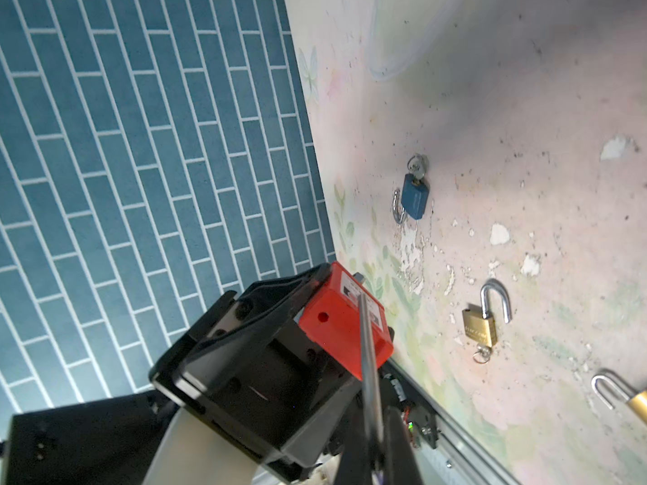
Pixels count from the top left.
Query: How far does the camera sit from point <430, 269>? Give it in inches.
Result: 13.7 in.
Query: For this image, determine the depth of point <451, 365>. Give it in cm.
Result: 35.3 cm.
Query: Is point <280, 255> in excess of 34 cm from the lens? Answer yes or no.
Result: Yes.
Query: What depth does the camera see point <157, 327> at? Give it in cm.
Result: 69.1 cm.
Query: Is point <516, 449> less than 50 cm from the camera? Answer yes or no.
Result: Yes.
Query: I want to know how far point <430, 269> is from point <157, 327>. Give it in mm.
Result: 590 mm.
